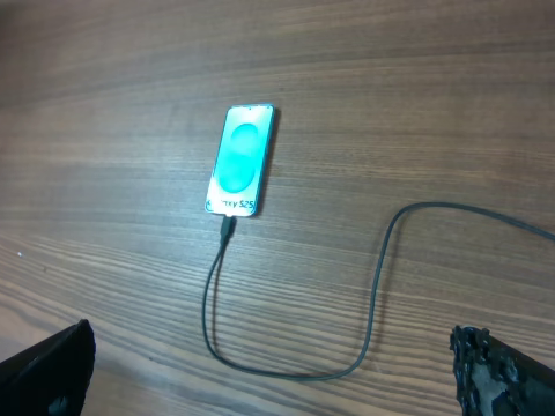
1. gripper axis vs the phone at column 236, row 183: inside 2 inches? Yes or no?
No
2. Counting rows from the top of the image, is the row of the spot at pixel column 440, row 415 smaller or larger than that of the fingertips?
Larger
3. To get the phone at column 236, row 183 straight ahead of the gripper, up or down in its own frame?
down
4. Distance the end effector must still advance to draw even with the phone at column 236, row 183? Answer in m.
0.356
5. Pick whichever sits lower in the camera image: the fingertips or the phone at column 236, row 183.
The fingertips
